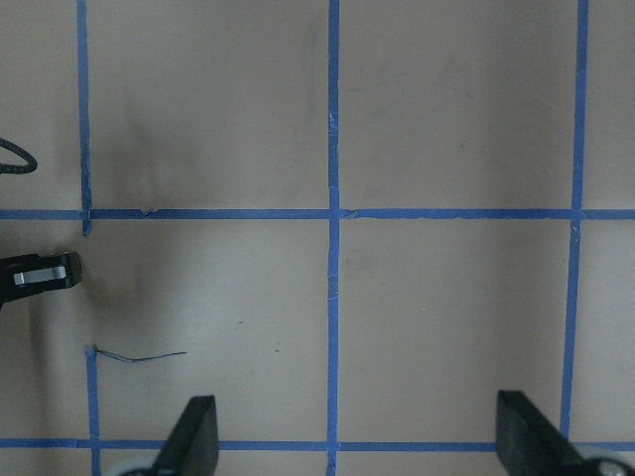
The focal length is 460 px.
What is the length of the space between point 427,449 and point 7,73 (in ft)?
1.856

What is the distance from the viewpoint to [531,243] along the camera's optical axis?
0.458m

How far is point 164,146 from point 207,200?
0.223 ft

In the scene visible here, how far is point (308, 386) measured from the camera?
1.550ft

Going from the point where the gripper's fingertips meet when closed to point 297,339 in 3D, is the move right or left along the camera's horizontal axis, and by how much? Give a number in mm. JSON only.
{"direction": "left", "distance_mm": 35}

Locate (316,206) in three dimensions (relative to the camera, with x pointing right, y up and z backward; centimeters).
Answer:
(-0.4, 3.1, -45.7)

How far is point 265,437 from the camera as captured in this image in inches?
18.79

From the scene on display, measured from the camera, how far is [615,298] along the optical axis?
46.2 centimetres

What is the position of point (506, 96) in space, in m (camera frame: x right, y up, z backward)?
(0.181, 0.137, -0.447)

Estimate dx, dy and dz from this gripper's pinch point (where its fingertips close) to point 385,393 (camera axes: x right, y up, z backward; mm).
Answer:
(56, -101, -312)

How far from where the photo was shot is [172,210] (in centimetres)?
45.9

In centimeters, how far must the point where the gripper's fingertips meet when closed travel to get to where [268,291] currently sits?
31.1

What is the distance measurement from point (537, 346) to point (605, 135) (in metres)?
0.219

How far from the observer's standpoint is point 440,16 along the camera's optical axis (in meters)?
0.441

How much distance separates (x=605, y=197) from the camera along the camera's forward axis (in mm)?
454

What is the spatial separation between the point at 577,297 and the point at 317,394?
0.918 ft

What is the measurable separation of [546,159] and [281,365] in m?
0.334

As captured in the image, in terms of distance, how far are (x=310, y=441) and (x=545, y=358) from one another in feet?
0.836

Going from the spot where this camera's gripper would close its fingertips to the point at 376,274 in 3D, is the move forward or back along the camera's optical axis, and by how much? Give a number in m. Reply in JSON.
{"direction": "forward", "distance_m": 0.302}

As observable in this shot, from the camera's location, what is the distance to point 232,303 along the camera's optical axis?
466 mm

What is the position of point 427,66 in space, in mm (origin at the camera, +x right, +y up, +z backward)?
(104, 165, -445)

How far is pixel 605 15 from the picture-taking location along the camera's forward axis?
0.439 meters
